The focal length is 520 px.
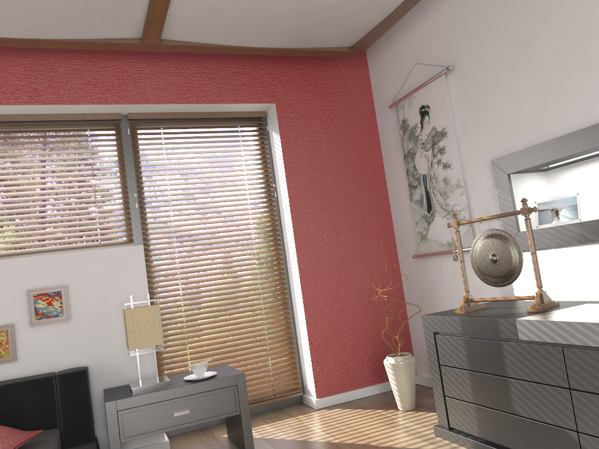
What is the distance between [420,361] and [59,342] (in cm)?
236

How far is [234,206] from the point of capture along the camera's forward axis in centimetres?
367

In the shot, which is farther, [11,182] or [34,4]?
[11,182]

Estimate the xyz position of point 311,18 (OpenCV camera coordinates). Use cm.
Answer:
(7, -117, 295)

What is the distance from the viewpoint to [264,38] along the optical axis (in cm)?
316

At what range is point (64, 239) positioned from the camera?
3197mm

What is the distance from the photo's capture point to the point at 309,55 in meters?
3.55

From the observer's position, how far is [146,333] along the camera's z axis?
2738mm

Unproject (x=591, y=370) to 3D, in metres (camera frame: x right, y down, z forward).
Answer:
(1.00, 0.50, 1.77)

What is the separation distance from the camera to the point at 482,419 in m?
2.31

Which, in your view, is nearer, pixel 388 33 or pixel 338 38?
pixel 338 38

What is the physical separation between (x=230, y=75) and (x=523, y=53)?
6.09 ft

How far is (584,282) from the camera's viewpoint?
241 cm

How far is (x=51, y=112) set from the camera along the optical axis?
3215mm

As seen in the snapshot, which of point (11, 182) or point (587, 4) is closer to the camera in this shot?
point (587, 4)

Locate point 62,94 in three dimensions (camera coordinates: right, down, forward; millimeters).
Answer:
(-1428, -784, 3124)

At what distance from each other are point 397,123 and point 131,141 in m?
1.83

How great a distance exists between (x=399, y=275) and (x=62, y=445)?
2388 millimetres

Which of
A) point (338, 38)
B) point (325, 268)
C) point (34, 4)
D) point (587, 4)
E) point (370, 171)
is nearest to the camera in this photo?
point (587, 4)

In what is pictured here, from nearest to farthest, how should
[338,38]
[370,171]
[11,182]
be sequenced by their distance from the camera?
[11,182] → [338,38] → [370,171]

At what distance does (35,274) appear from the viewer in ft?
9.36

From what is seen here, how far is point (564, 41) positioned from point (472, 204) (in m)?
1.00

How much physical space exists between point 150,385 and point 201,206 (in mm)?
1284
